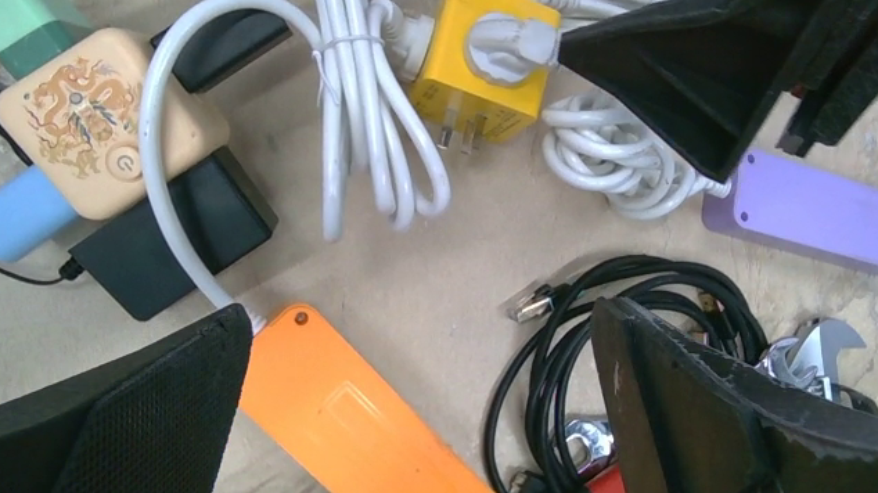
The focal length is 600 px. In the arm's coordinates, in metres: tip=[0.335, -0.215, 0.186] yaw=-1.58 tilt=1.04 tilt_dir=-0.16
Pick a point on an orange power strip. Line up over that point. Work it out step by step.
Orange power strip: at (320, 399)
Where the gripper would land: (356, 311)
Error right in the image ≈ -0.019 m
Error up in the image ≈ -0.038 m
Image right, in the arm's axes = (cos(yaw), sin(yaw)) = (cos(-1.58), sin(-1.58)) = (-0.009, -1.000)
Image up, in the arm's axes = (-sin(yaw), cos(yaw)) = (1.000, -0.009)
Move = error right × image right + error up × image up = -0.019 × (-0.009, -1.000) + (-0.038) × (1.000, -0.009) = (-0.038, 0.019) m
Target = tip + move = (0.335, -0.215) + (-0.038, 0.019) = (0.297, -0.196) m
Distance to move = √((-0.038)² + 0.019²) = 0.042 m
Lined up to begin with (within 0.02 m)? 0.042 ≥ 0.02, so no
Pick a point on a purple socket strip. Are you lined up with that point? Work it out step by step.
Purple socket strip: at (801, 211)
Where the gripper would land: (356, 311)
Error right in the image ≈ 0.265 m
Error up in the image ≈ 0.063 m
Image right, in the arm's axes = (cos(yaw), sin(yaw)) = (cos(-1.58), sin(-1.58)) = (-0.009, -1.000)
Image up, in the arm's axes = (-sin(yaw), cos(yaw)) = (1.000, -0.009)
Move = error right × image right + error up × image up = 0.265 × (-0.009, -1.000) + 0.063 × (1.000, -0.009) = (0.061, -0.266) m
Target = tip + move = (0.335, -0.215) + (0.061, -0.266) = (0.396, -0.481) m
Distance to move = √(0.061² + (-0.266)²) = 0.273 m
Lined up (within 0.02 m)? 0.273 ≥ 0.02, so no
